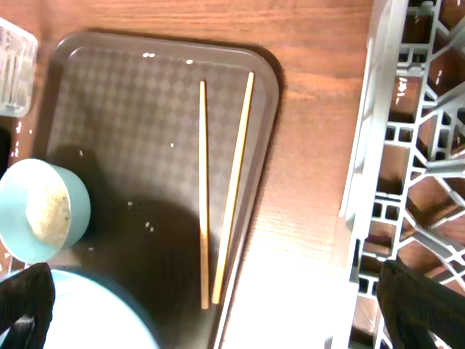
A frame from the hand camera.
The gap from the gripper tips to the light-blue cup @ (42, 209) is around 38.1 cm.
